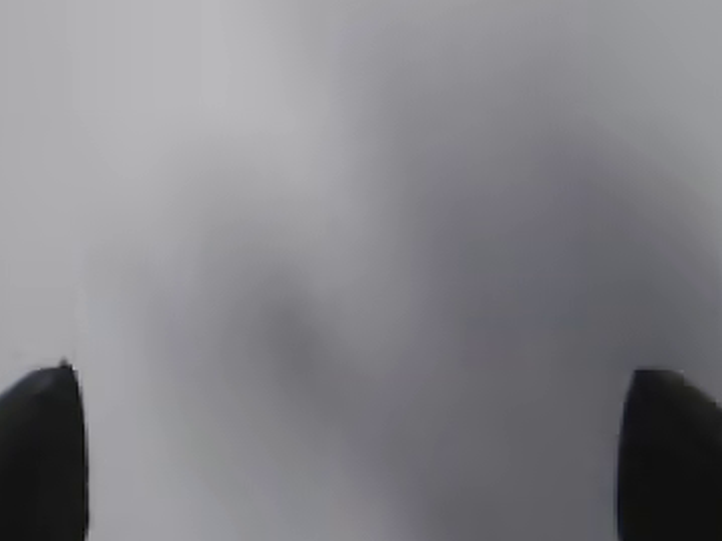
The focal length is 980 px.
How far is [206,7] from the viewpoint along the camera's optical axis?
9.47 inches

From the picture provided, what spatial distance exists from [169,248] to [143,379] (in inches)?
1.32

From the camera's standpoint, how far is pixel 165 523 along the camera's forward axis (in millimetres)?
254

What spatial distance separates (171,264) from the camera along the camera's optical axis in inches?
9.71

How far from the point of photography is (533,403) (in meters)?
0.249

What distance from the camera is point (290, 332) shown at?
0.248 meters

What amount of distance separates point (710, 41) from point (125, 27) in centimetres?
14.4

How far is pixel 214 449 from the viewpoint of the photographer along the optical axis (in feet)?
0.826

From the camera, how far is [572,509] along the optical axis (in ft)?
0.825

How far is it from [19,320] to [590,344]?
0.142 m

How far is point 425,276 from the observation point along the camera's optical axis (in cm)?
24.6

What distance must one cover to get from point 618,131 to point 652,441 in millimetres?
144

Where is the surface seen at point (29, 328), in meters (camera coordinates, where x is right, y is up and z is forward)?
(-0.083, -0.015, 0.249)

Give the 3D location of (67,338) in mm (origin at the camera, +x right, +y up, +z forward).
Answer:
(-74, -17, 249)

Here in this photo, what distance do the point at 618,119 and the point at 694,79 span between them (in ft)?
0.067

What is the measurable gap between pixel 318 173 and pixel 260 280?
3.0cm

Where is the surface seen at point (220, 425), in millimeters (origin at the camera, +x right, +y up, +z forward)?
(-35, -39, 251)

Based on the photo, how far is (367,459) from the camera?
0.251 metres
